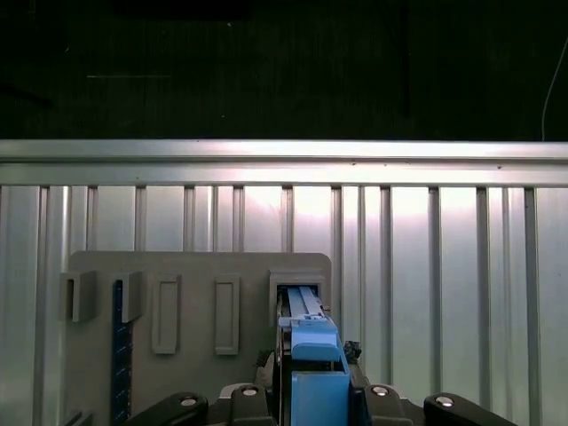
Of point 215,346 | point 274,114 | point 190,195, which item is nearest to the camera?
point 215,346

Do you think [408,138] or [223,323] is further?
[408,138]

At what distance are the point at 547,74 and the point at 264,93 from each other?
3.010ft

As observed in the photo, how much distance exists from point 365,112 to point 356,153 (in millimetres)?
886

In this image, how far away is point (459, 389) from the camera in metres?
0.28

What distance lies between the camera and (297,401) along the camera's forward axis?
0.13 metres

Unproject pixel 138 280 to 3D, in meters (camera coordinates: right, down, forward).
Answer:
(-0.109, 0.048, 0.265)

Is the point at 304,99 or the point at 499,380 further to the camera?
the point at 304,99

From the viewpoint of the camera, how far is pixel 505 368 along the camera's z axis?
28.1 centimetres

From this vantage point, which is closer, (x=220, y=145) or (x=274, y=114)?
(x=220, y=145)

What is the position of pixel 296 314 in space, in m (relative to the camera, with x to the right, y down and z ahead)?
(0.007, 0.050, 0.181)

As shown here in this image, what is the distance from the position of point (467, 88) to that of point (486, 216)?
1018mm

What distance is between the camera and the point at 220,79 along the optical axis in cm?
110.1

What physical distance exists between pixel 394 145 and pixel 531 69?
1.18m

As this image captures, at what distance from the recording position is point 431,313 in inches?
11.13

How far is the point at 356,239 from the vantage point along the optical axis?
11.21 inches

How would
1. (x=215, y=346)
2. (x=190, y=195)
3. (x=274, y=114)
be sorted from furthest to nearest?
(x=274, y=114) > (x=190, y=195) > (x=215, y=346)

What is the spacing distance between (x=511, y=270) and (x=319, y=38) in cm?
102.9

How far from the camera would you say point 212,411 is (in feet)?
0.35

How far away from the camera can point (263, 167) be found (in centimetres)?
28.7

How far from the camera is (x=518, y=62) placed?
1.13 m

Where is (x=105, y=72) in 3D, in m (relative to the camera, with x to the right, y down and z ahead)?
(-0.560, -0.459, 1.098)

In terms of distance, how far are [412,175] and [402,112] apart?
0.91 meters
